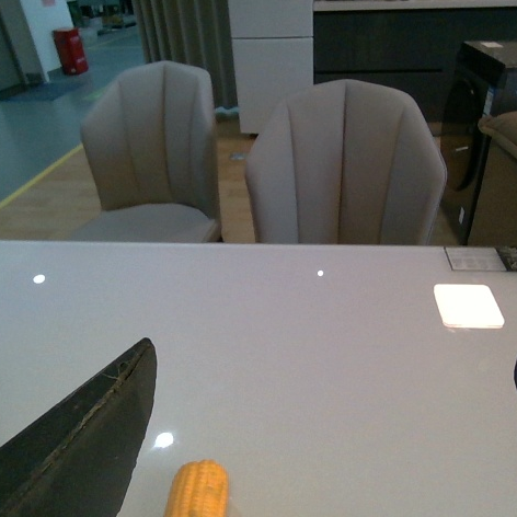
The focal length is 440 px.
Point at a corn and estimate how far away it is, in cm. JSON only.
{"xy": [200, 484], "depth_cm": 36.1}
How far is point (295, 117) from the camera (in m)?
1.019
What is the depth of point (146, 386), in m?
0.093
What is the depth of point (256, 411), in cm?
50.3
